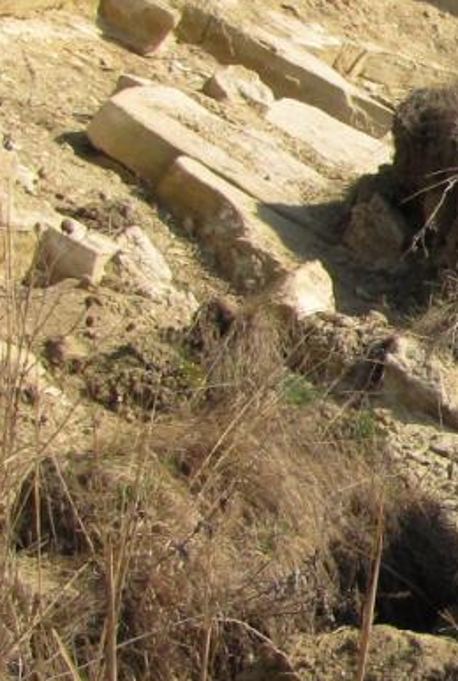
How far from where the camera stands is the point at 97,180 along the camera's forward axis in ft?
21.8

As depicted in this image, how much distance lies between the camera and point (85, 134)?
6853 mm

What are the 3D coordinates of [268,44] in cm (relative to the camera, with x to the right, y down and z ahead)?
(19, -140, 771)

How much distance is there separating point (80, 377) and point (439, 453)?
127 centimetres

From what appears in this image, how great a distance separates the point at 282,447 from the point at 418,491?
2.17 feet

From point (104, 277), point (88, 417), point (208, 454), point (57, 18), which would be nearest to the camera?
point (208, 454)

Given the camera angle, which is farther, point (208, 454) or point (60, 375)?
point (60, 375)

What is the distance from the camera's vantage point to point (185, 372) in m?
5.51

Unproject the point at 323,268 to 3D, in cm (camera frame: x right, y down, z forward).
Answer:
(37, -28, 637)

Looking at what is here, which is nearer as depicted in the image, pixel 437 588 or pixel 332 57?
pixel 437 588

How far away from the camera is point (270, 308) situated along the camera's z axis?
19.7 ft

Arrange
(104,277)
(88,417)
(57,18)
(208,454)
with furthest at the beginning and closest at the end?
(57,18) → (104,277) → (88,417) → (208,454)

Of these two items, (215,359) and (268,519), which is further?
(215,359)

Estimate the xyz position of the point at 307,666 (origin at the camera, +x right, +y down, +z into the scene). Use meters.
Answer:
(0.20, 0.83, 4.11)

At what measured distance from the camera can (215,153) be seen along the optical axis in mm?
6830

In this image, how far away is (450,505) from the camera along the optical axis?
531cm

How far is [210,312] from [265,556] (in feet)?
5.04

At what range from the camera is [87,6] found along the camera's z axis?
754cm

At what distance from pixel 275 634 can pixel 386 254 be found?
2.57 meters

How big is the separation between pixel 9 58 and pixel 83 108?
0.38 m

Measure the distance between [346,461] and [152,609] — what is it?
114 centimetres

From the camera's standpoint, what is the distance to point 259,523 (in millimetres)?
4611

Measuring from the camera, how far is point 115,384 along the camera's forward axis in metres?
5.54
